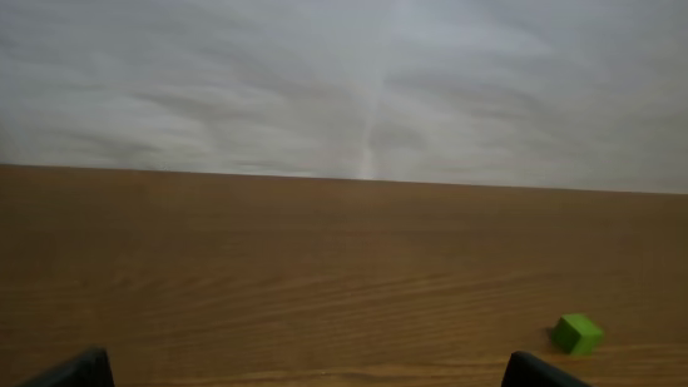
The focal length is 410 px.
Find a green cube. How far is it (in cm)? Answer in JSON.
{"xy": [577, 337], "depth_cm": 37.1}
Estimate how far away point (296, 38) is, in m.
0.564
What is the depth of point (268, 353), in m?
0.331
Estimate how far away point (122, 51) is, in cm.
53.4
